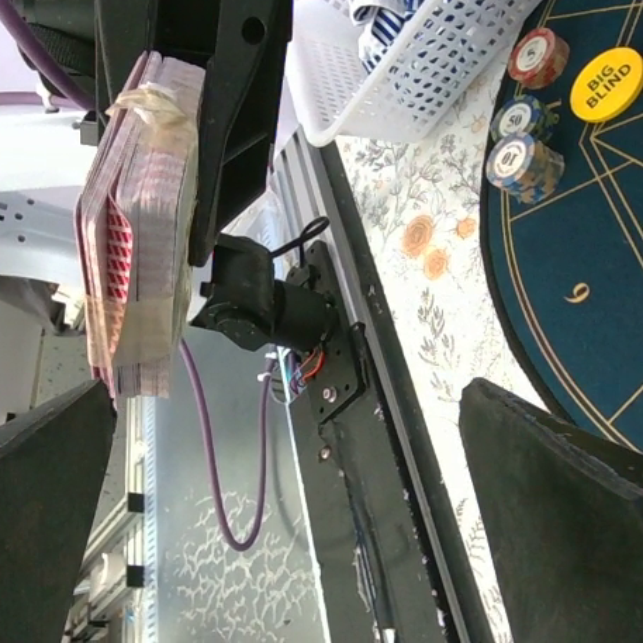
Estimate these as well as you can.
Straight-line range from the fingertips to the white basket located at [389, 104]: 419 mm.
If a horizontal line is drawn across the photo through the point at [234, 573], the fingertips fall above it.
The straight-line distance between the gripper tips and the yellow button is 371 mm.
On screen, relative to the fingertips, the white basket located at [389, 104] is higher.
